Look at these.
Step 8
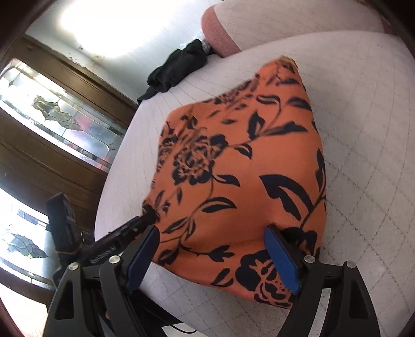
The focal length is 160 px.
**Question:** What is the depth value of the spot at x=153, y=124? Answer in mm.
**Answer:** The spot at x=153, y=124 lies at roughly 534 mm from the camera.

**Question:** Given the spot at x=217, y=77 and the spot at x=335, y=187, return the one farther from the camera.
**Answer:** Of the pair the spot at x=217, y=77 and the spot at x=335, y=187, the one farther out is the spot at x=217, y=77.

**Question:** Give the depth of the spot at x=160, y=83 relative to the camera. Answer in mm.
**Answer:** From the viewpoint of this photo, the spot at x=160, y=83 is 583 mm away.

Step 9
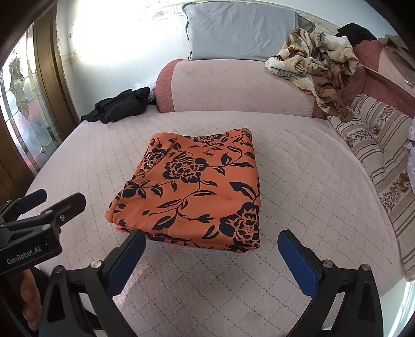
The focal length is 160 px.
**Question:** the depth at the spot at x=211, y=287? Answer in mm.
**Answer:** Along the camera's viewing axis, the spot at x=211, y=287 is 223 mm out.

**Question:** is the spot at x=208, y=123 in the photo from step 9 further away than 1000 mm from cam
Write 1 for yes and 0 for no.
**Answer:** 0

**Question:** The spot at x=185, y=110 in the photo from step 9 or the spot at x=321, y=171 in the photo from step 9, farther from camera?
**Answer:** Of the spot at x=185, y=110 in the photo from step 9 and the spot at x=321, y=171 in the photo from step 9, the more remote from the camera is the spot at x=185, y=110 in the photo from step 9.

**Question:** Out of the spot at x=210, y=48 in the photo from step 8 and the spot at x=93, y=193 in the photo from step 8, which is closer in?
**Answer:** From the camera's viewpoint, the closer of the spot at x=210, y=48 in the photo from step 8 and the spot at x=93, y=193 in the photo from step 8 is the spot at x=210, y=48 in the photo from step 8.

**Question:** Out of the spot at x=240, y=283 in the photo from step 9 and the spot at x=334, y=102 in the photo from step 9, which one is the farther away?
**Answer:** For the spot at x=240, y=283 in the photo from step 9 versus the spot at x=334, y=102 in the photo from step 9, the deeper object is the spot at x=334, y=102 in the photo from step 9.

